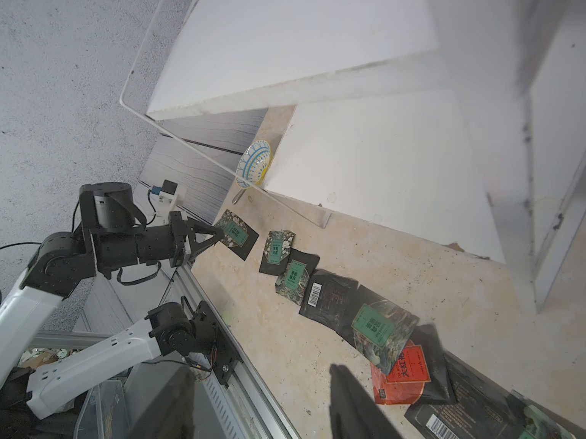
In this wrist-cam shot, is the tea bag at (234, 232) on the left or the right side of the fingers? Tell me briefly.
My answer: left.
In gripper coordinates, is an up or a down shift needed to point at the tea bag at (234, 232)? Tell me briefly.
You'd move down.
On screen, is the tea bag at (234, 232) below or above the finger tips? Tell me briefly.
The tea bag at (234, 232) appears above the finger tips in the picture.
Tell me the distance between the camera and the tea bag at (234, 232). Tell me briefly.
Looks like 512 millimetres.
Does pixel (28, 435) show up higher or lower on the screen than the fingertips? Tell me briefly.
In the shot, pixel (28, 435) appears lower than the fingertips.
